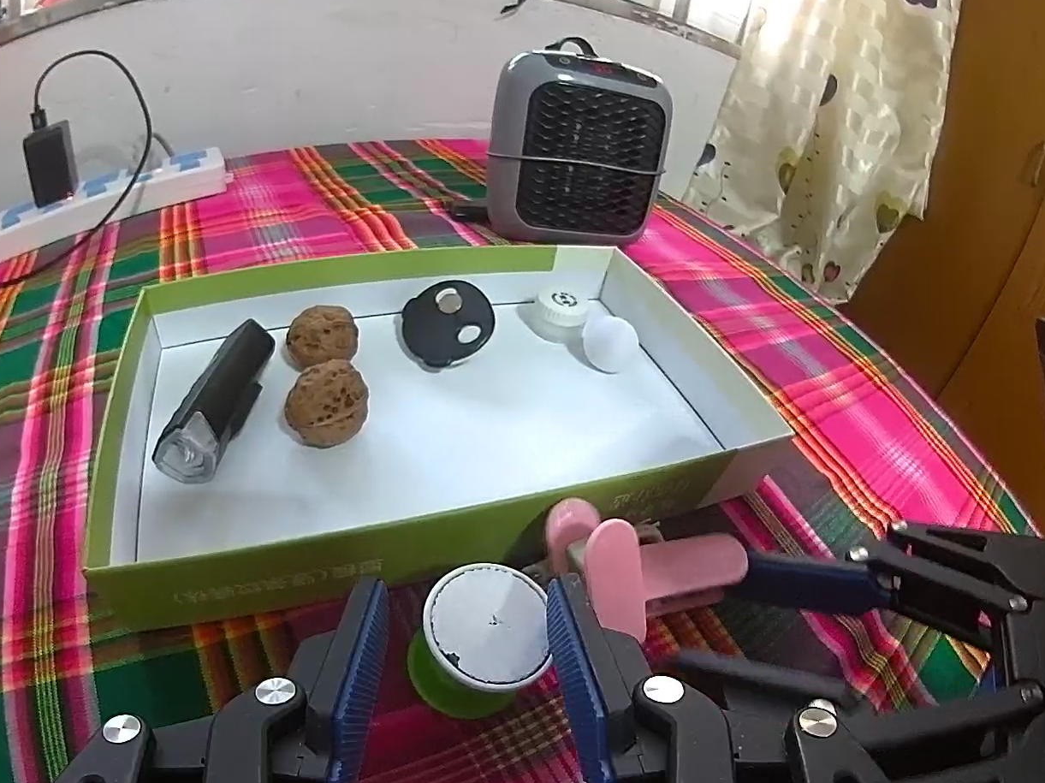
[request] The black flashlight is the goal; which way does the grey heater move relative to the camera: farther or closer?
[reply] closer
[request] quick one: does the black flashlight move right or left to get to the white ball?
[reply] right
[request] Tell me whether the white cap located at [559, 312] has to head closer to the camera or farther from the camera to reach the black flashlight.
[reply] closer
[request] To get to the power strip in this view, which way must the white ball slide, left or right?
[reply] left
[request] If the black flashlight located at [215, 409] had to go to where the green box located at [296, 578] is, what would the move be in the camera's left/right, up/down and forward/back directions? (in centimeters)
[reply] 3.9 right; 4.8 down; 2.9 back
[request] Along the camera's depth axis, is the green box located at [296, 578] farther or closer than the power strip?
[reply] closer
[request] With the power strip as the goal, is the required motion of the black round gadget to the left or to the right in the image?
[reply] left
